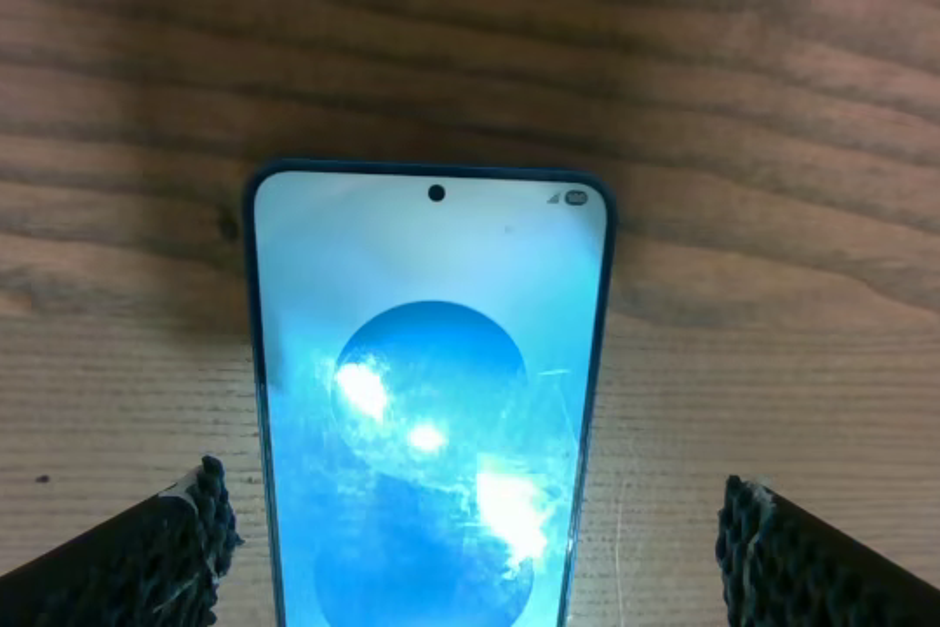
Q1. What 3D move, in the hand's own frame, puts the fingertips on the phone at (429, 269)? Roughly is fine. Say it as you would aloud.
A1. left: one centimetre / up: three centimetres / forward: four centimetres

